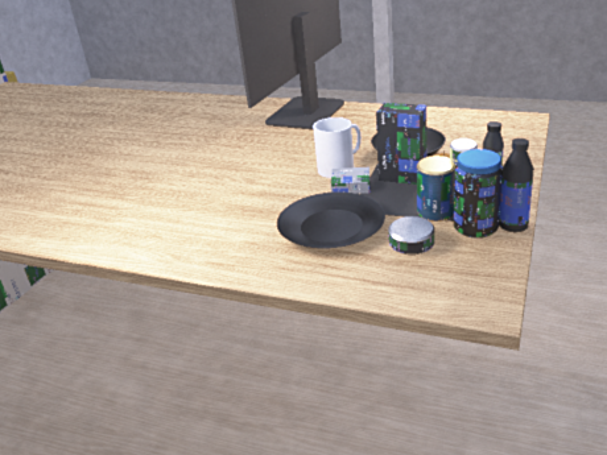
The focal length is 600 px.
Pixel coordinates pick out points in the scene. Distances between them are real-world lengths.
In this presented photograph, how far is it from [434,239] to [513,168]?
0.627 feet

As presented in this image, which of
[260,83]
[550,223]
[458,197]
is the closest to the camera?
[458,197]

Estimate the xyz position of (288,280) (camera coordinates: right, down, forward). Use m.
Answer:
(-0.026, 0.091, 1.055)

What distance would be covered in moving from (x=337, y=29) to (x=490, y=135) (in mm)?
811

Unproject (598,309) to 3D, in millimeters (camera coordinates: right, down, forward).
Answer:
(1027, 286, 2034)

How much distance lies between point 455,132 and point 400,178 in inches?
12.17

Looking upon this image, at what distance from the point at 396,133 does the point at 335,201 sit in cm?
19.3

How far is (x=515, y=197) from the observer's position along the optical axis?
1066 millimetres

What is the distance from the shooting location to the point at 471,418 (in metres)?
1.714

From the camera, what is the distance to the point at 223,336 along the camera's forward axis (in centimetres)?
213.8

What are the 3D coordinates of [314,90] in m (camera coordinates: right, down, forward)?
(0.032, -0.388, 1.689)

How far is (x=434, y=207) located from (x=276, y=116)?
706 mm

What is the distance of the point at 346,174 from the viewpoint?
1.313 meters

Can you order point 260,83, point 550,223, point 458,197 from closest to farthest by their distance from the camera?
point 458,197, point 260,83, point 550,223

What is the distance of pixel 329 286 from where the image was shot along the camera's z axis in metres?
1.026

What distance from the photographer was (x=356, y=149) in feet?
4.629

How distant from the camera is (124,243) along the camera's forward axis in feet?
3.994

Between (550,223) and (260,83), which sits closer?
(260,83)

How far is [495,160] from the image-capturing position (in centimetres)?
103.9

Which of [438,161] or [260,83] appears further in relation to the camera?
[260,83]

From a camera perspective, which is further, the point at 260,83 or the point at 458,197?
the point at 260,83

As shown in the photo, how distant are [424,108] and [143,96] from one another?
3.573 feet

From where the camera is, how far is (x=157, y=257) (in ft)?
3.806
